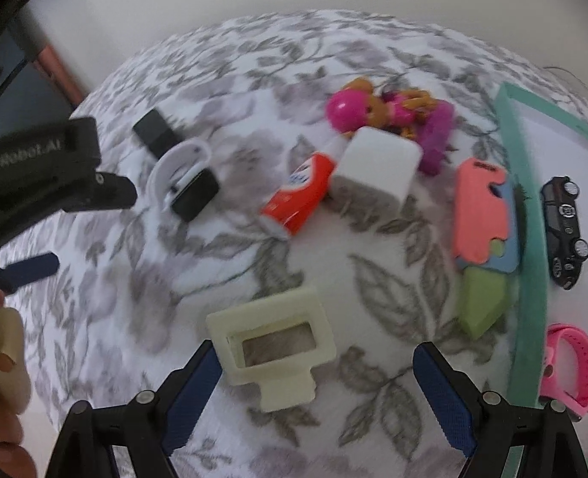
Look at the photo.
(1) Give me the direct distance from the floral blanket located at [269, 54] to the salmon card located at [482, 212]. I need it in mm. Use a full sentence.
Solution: The 3D distance between the floral blanket located at [269, 54] and the salmon card located at [482, 212] comes to 293mm.
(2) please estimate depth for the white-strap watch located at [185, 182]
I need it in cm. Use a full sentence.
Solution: Seen from the camera, the white-strap watch located at [185, 182] lies at a depth of 14.9cm.
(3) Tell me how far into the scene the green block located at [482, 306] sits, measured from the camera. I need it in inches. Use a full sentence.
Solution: Relative to the camera, the green block located at [482, 306] sits at a depth of 4.0in.
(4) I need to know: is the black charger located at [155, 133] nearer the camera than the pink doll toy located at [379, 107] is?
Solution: nope
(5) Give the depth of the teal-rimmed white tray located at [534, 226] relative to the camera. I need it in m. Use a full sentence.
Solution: Relative to the camera, the teal-rimmed white tray located at [534, 226] sits at a depth of 0.099m.
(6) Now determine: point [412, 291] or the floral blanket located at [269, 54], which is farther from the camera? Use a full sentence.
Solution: Out of point [412, 291] and the floral blanket located at [269, 54], the one further from the camera is the floral blanket located at [269, 54].
